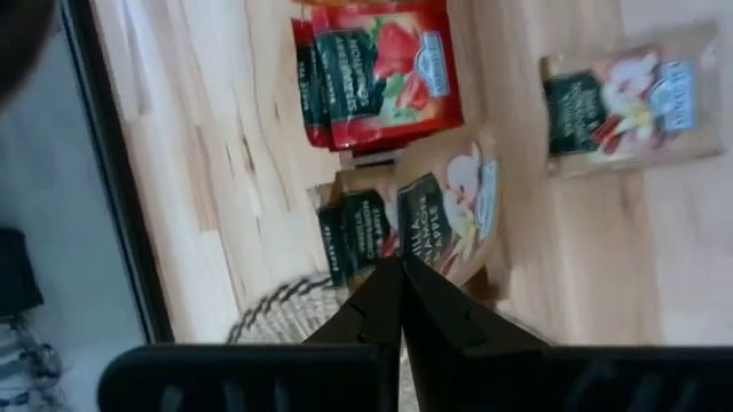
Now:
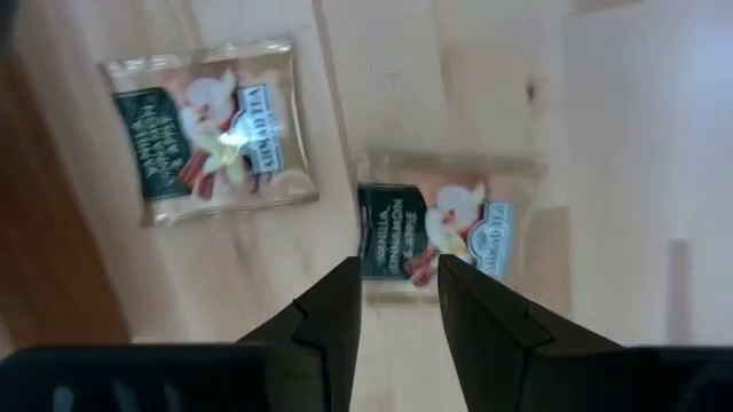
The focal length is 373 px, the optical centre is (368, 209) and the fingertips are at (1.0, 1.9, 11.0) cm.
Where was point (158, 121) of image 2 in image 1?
[583, 94]
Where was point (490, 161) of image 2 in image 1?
out of view
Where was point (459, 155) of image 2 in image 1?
out of view
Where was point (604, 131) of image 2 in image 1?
out of view
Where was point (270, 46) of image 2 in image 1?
[695, 29]
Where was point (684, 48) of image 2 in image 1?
out of view
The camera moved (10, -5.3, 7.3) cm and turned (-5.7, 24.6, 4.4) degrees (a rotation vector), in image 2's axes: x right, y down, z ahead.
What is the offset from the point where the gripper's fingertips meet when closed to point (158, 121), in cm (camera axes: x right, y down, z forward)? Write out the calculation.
In image 1: (583, 94)
Lens distortion: small
Without the rotation = (583, 94) rotated by (5.7, -24.6, -4.4) degrees = (397, 60)
Disparity in x = 397 - 158 = 239 px
Pixels from centre = 397 - 368 = 29 px
Depth = (focal length * move right - pixels from centre * move ahead) / disparity = (373 * 10 - 29 * 7.3) / 239 = (3730 - 211.7) / 239 = 3518.3 / 239 = 14.7 cm
Right of the camera = (x - centre x) * depth / focal length = (158 - 368) * 14.7 / 373 = -8.3 cm
Down from the camera = (y - centre y) * depth / focal length = (121 - 209) * 14.7 / 373 = -3.5 cm
Offset = (right, down, depth) - fingertips = (-8.3, -3.5, 14.7) - (1.0, 1.9, 11.0) = (-9.3, -5.4, 3.7) cm
Between the fingers? no
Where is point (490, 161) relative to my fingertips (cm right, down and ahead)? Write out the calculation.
In image 1: out of view, so can't triangulate
Depth by eye: about 15.2 cm
Right of the camera = (x - centre x) * depth / focal length = (490 - 368) * 15.2 / 373 = 5.0 cm
Down from the camera = (y - centre y) * depth / focal length = (161 - 209) * 15.2 / 373 = -2.0 cm
Offset = (right, down, depth) - fingertips = (5.0, -2.0, 15.2) - (1.0, 1.9, 11.0) = (4.0, -3.9, 4.2) cm
Between the fingers? no
